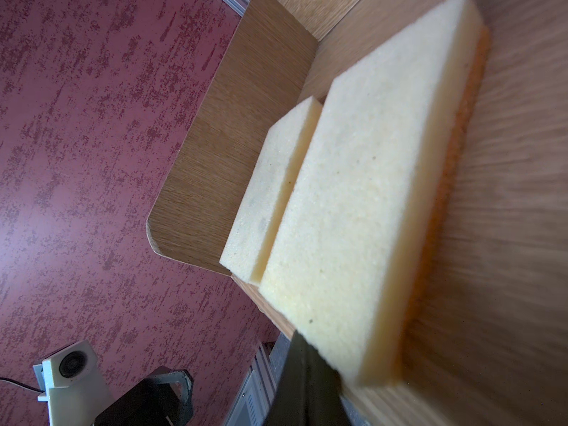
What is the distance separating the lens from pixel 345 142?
100 millimetres

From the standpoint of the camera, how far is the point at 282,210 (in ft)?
0.457

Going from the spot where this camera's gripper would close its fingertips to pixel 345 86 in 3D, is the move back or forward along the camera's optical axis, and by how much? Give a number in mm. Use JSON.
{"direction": "forward", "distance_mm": 20}

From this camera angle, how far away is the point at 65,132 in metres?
0.495

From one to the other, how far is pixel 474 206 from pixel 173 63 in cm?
62.3

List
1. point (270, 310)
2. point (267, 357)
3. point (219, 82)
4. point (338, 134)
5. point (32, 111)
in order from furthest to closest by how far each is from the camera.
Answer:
point (267, 357)
point (32, 111)
point (219, 82)
point (270, 310)
point (338, 134)

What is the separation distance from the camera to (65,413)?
9.94 inches

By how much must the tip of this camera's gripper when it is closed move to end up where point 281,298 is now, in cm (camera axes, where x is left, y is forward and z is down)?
(0.7, 0.8, -1.4)

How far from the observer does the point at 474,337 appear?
56 mm

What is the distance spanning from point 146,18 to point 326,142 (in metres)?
0.588

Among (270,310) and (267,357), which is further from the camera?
(267,357)

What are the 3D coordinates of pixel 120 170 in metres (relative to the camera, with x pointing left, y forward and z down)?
(0.347, 0.538, -0.086)

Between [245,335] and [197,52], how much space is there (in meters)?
0.706

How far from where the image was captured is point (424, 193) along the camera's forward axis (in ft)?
0.225

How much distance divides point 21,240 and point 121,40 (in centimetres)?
41.8

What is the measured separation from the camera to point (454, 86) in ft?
0.235

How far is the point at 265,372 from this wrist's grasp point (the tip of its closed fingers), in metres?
0.693

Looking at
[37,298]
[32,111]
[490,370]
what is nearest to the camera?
[490,370]

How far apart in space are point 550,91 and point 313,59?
0.236m

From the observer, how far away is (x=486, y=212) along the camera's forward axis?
0.201ft

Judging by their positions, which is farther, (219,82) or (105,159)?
(105,159)

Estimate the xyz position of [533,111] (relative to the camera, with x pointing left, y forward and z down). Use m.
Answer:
(-0.068, 0.059, -0.026)

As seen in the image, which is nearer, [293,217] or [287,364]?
[287,364]

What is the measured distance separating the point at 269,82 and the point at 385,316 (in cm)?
22.8

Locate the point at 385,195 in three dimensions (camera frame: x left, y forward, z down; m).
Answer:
(-0.032, 0.073, -0.005)

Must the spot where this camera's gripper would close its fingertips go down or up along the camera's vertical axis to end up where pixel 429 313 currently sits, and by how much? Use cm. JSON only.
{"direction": "up", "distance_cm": 2.1}

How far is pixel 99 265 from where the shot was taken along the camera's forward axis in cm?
56.6
